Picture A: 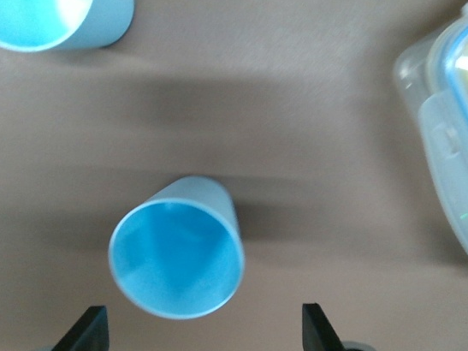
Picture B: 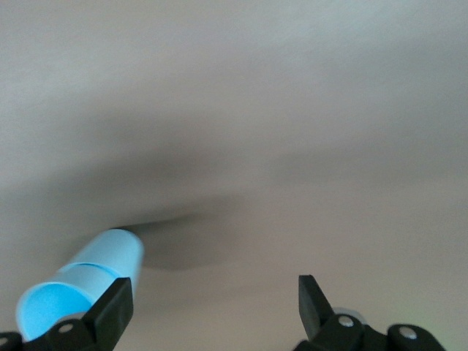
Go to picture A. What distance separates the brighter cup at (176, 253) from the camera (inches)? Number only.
9.8
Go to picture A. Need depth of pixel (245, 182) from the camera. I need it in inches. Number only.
10.1
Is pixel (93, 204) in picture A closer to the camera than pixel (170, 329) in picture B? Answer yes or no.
Yes
